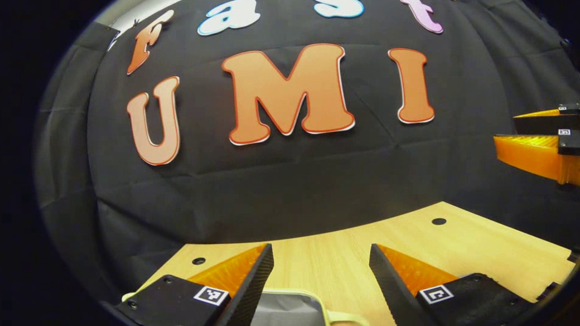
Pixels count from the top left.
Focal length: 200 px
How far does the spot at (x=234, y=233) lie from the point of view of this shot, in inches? Roughly 25.8 in.
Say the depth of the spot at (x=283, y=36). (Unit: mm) Roughly 487 mm.
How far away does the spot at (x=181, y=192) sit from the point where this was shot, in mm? Roughly 612 mm.
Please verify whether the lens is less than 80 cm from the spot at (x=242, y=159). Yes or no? Yes.
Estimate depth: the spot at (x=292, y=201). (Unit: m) Roughly 0.613 m.
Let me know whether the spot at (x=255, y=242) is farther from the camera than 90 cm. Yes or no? No.
